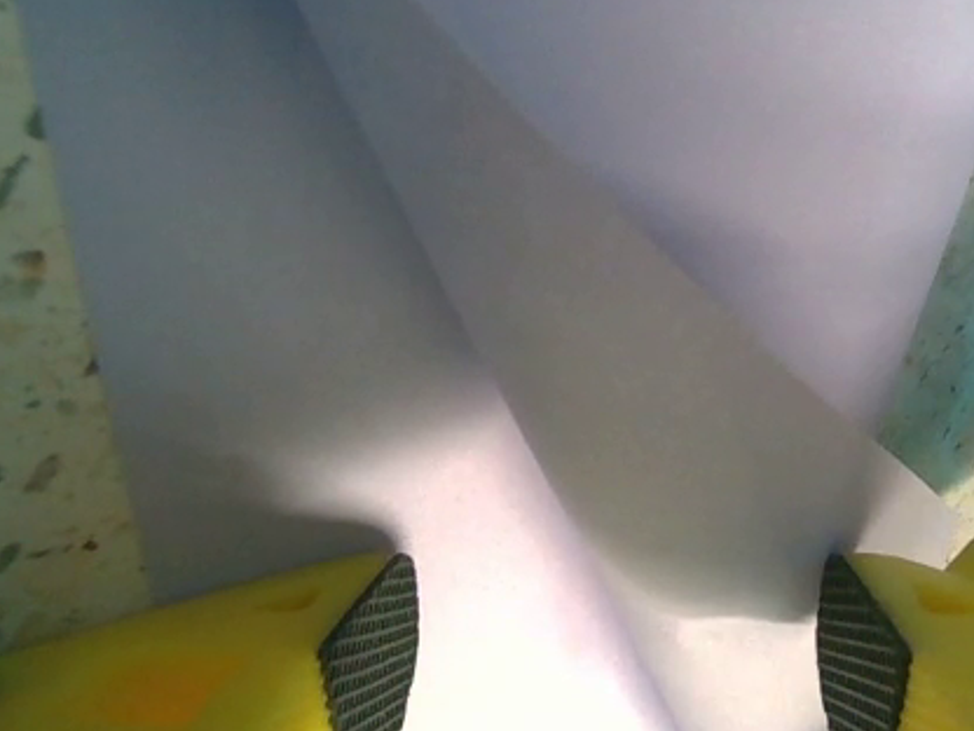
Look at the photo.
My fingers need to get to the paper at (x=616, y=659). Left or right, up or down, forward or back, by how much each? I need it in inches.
0.0 inches to the right; 1.3 inches down; 0.8 inches forward
